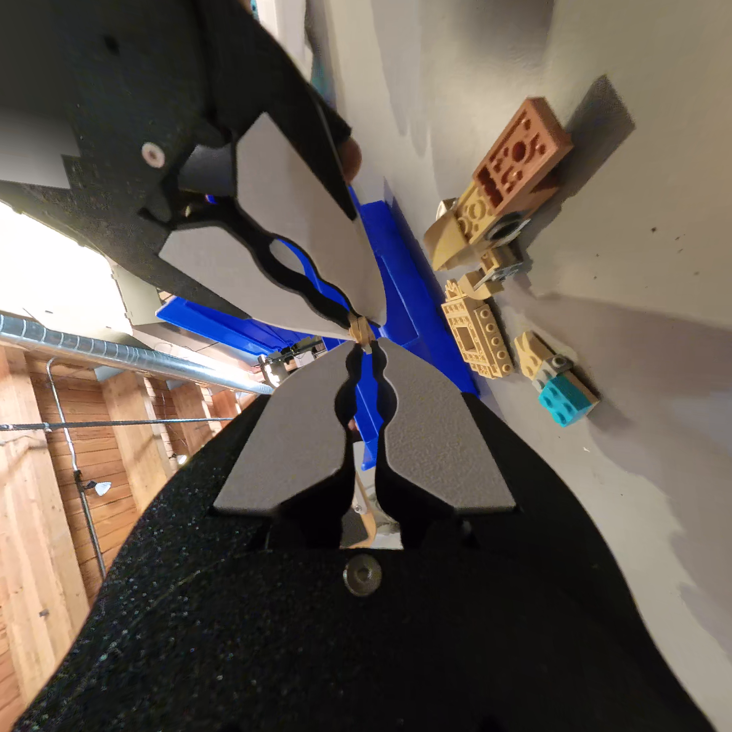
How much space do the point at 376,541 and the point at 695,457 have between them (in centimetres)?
217.7

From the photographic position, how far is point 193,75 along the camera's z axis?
8.1 centimetres

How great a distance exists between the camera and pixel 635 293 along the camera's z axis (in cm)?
9.0

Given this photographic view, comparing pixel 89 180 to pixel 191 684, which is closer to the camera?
pixel 191 684

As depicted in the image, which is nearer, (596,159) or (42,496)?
(596,159)

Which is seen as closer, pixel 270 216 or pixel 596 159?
pixel 596 159

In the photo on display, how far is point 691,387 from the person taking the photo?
0.281 feet

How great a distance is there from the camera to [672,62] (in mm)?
64

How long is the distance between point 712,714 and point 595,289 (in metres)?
0.188

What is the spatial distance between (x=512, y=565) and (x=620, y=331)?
88 mm

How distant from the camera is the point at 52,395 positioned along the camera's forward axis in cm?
277.6

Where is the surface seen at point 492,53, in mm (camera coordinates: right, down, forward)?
(43, -106, 105)

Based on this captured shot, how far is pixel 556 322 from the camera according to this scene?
0.126 m

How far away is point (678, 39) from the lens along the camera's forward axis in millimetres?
62

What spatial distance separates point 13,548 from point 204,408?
106.62 inches

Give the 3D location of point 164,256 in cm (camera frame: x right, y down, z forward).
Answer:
(-7.5, -4.1, 11.5)

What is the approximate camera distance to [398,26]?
149 millimetres

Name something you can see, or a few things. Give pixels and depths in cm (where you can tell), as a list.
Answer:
- brown-and-tan assembly (495, 198): 9.7 cm
- grey bench (594, 515)
- metal duct (118, 348)
